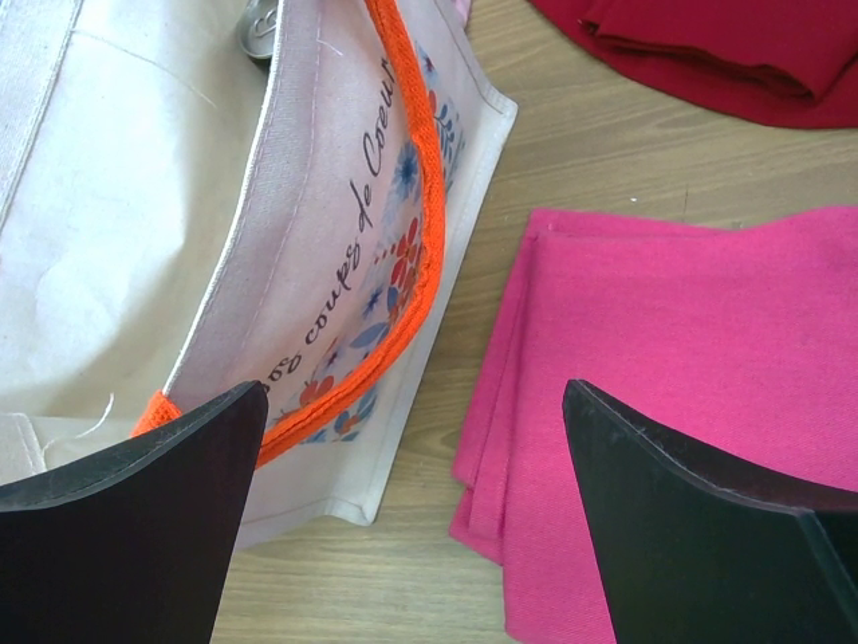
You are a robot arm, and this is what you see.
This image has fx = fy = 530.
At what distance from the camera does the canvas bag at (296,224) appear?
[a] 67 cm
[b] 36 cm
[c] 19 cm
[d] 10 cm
c
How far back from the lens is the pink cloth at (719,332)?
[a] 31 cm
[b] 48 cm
a
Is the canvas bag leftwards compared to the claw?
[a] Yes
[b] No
a
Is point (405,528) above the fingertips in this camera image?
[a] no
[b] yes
a
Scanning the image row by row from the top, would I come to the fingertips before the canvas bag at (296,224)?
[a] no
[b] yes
a
